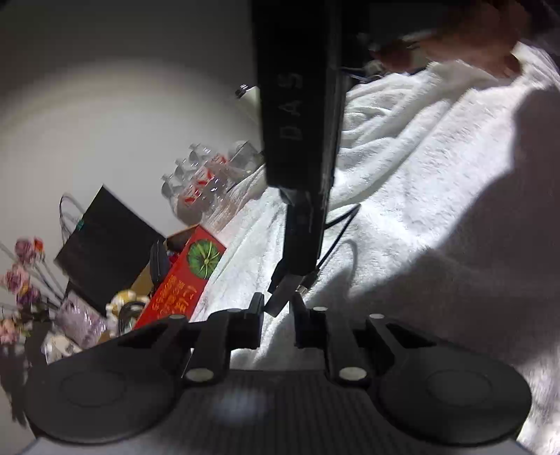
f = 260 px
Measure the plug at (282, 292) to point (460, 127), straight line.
about 18.5 centimeters
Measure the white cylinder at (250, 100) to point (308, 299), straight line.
about 50.9 centimeters
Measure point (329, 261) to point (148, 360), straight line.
about 14.4 centimeters
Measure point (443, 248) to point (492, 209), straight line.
about 3.7 centimeters
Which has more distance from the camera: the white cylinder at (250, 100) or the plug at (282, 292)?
the white cylinder
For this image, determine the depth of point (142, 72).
about 66.2 centimeters
